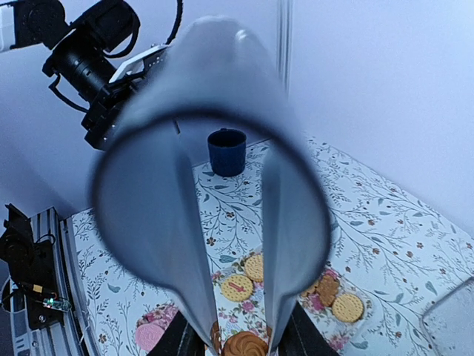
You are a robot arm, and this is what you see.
Query: Which would take fewer copies to span the length of a table: the dark blue cup or the tan swirl cookie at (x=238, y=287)?
Result: The dark blue cup
Query: Making a collage where they overlap and the real depth order is kept, which of the tan swirl cookie or the dark blue cup goes behind?
Result: The dark blue cup
Query: Would a positive result for the width of the dark blue cup minus the width of the tan swirl cookie indicate a calculation mistake?
Result: No
Query: If the tan swirl cookie were perfectly sharp in this shot, would any blur on the dark blue cup come from it being in front of the focus or behind the focus?
Result: Behind the focus
